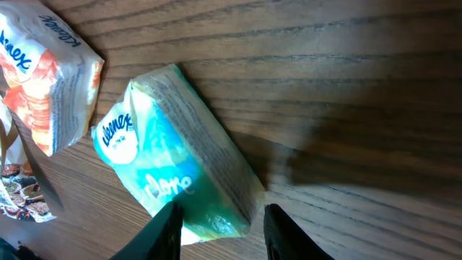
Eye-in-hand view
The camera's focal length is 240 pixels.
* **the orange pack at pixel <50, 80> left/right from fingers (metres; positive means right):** -0.083
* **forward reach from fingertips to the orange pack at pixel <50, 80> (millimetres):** 36
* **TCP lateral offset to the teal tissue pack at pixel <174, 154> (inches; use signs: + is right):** -0.8
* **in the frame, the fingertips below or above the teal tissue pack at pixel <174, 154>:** below
